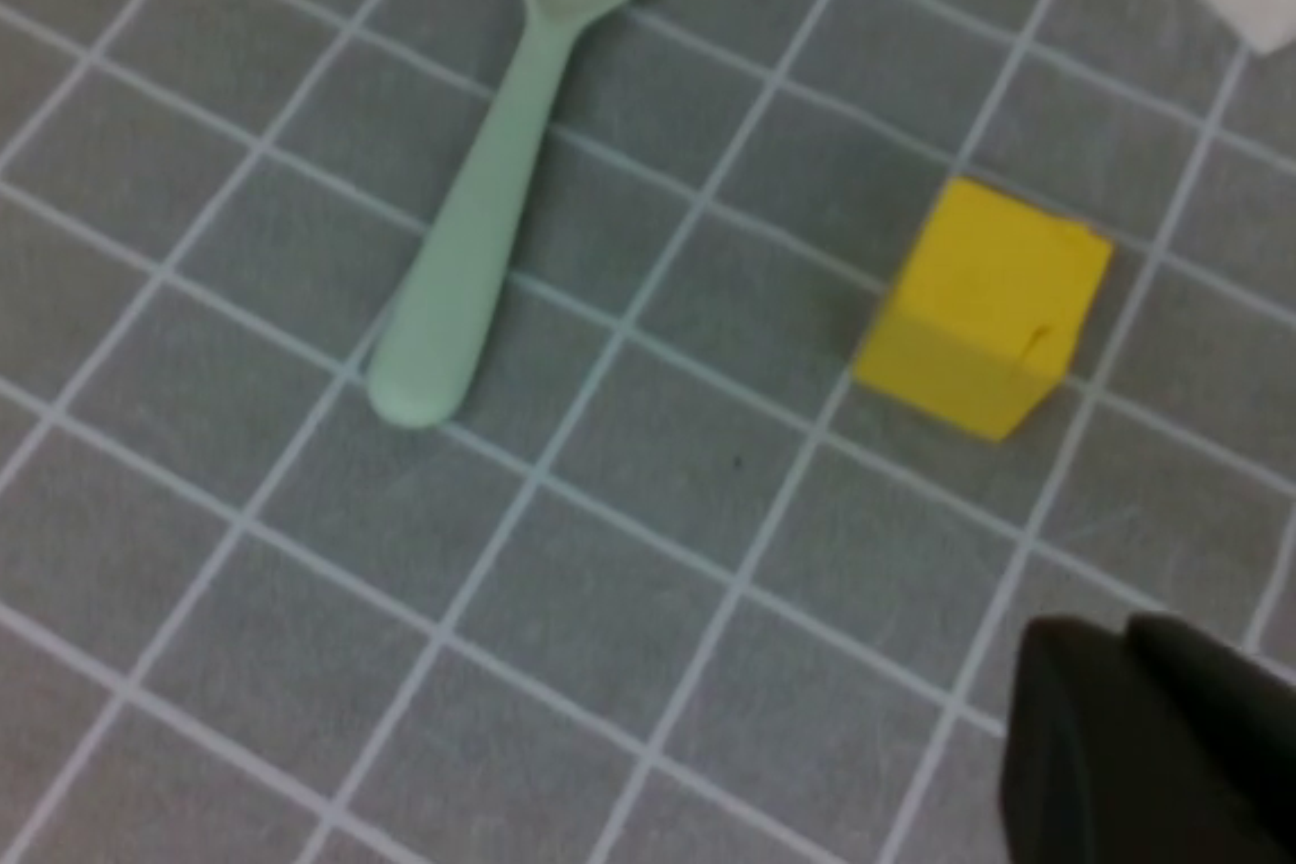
Planning a pinch grasp: is the yellow cube near (975, 331) narrower than the 0.06 m finger gap? Answer yes or no.
=> Yes.
